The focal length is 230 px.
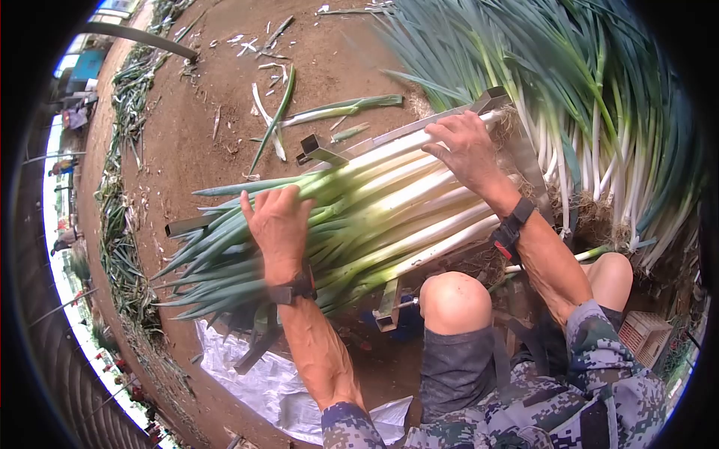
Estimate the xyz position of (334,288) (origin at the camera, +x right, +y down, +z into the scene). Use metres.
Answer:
(-0.065, 0.097, 0.443)

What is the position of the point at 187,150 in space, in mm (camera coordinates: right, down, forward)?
(-864, -422, 791)

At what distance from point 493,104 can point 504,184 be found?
0.200m

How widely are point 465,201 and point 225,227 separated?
50.7cm

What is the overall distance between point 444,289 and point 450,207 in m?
0.222

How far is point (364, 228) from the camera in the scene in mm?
423

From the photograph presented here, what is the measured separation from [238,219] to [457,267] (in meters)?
0.637

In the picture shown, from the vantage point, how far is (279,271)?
29.3cm

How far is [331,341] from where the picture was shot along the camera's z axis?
29.7 centimetres

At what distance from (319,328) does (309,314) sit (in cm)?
2.5

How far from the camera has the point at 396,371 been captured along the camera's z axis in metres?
0.824

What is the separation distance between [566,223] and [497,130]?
0.375m

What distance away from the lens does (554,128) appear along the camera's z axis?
16.24 inches

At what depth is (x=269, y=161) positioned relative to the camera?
75.7 cm

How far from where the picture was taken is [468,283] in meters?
0.293

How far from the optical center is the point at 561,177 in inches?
17.49

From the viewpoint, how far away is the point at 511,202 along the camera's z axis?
0.274 m

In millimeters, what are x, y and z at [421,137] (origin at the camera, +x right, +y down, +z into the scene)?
(109, -204, 422)
